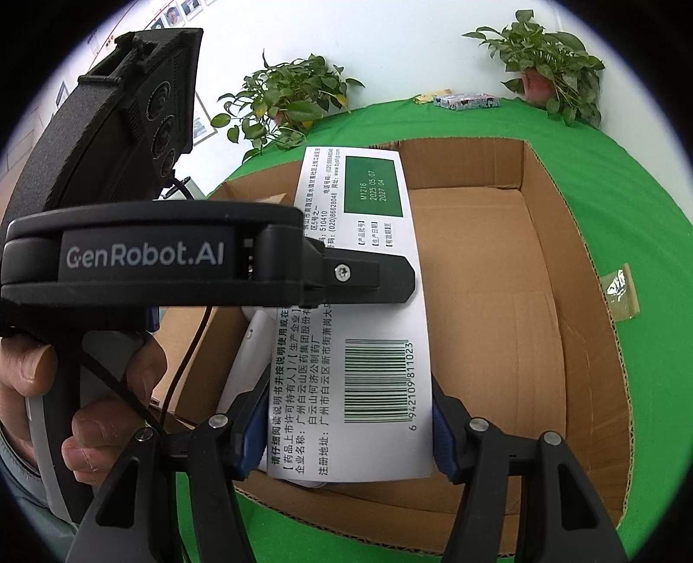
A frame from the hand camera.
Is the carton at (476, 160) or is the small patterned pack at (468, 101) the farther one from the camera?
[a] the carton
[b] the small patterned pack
[b]
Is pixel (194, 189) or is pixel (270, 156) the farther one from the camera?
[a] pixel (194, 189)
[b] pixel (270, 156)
[b]
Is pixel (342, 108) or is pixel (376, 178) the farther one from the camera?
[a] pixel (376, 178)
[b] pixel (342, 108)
[b]
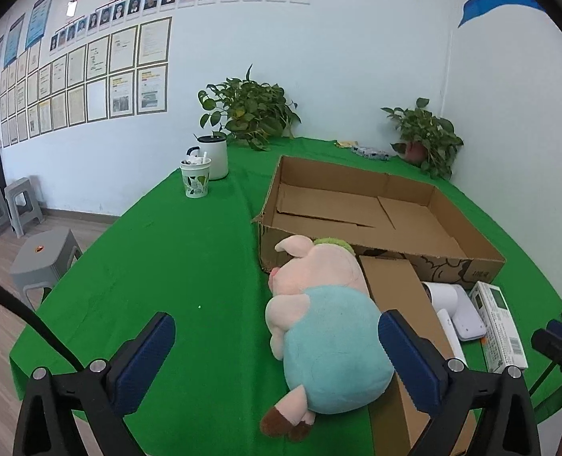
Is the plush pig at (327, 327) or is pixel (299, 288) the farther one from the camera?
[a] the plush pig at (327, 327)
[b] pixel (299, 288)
[b]
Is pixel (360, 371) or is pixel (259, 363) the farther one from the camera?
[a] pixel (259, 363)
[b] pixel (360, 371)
[a]
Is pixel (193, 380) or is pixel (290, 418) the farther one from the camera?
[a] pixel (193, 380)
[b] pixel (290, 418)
[a]
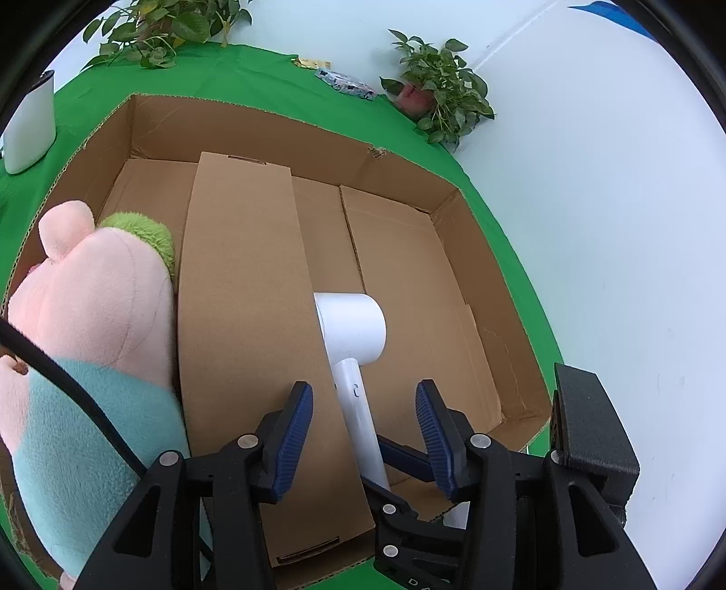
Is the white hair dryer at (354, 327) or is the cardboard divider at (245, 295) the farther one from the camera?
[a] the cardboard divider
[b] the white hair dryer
[b]
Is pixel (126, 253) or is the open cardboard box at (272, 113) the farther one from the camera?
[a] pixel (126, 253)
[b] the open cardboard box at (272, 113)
[b]
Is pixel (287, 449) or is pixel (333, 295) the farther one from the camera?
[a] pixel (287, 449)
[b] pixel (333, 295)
[b]
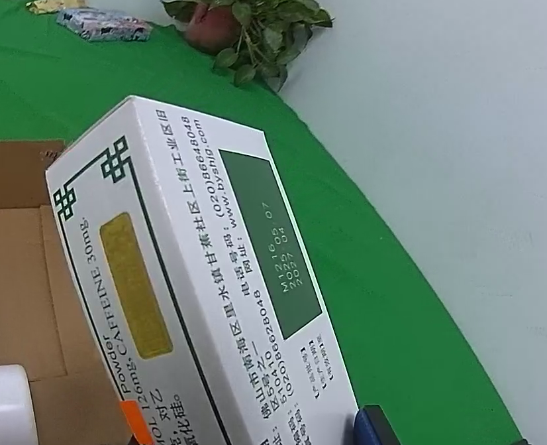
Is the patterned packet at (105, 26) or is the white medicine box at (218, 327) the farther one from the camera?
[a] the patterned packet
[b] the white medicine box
[a]
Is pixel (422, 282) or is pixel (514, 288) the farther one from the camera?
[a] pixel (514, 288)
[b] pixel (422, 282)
[b]
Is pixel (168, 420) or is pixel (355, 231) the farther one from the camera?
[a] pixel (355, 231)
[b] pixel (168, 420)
[a]
